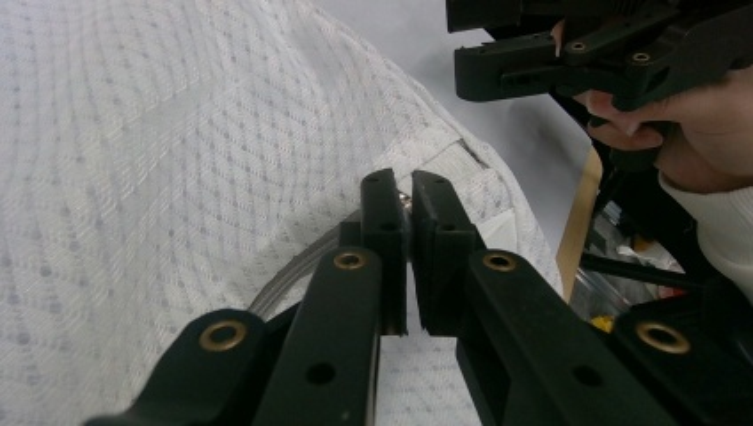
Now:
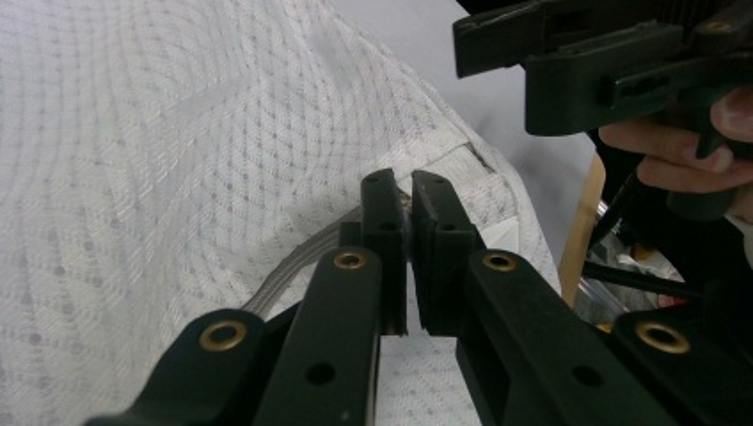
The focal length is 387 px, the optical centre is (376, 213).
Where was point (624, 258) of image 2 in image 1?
[623, 249]
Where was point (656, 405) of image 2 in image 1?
on the gripper
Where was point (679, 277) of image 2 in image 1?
[679, 268]
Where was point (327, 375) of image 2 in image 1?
on the gripper
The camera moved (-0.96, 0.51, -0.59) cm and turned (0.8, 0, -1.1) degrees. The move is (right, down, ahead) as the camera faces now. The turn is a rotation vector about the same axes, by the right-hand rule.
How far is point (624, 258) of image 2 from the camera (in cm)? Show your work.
In image 1: (623, 249)
Lens distortion: small
With the camera's turn undone = (623, 249) rotated by (-0.8, 0, 1.1) degrees = (623, 259)
Parallax in x = 623 - 624 = -1 px, too small to triangulate
Depth ~ 147.3 cm
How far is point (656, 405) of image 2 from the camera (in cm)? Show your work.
In image 1: it moves with the camera, so can't triangulate
Depth ~ 4.5 cm
